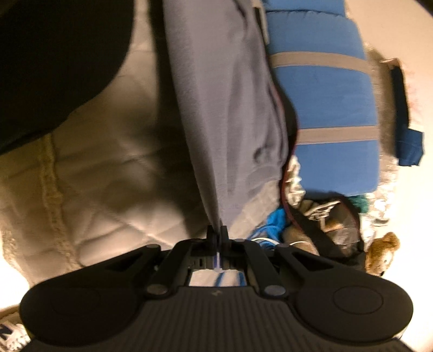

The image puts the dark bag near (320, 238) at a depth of 0.45 metres.
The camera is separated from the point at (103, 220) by 0.11 metres.
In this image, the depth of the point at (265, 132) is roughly 0.32 metres.
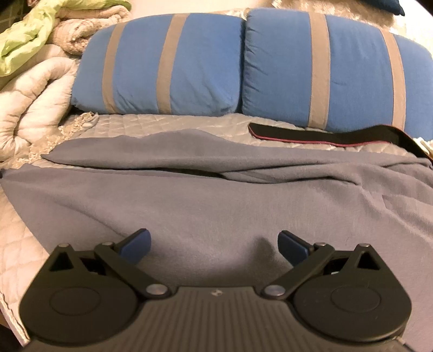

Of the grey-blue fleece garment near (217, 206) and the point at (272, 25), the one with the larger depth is the point at (272, 25).
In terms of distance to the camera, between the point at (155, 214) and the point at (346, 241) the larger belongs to the point at (155, 214).
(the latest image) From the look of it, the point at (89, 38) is 0.53 metres from the camera.
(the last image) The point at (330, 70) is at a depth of 0.34 metres.
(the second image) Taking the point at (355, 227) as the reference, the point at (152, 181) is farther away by 0.08 metres.
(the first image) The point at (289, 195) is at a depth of 0.49 metres.
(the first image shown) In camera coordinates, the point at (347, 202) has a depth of 0.49 metres.
